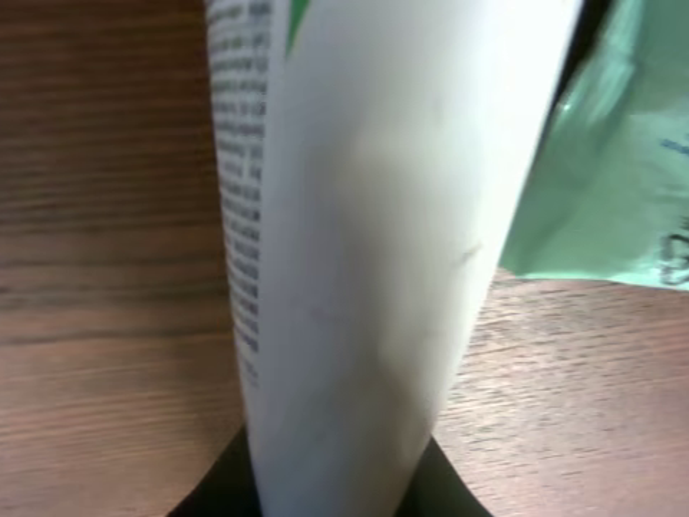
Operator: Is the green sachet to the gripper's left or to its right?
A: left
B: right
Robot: B
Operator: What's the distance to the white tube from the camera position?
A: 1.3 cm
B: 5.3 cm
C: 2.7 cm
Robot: B
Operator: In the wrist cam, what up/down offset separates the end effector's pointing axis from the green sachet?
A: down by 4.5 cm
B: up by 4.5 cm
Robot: B
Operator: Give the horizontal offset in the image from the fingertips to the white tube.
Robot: Right by 0.7 cm.
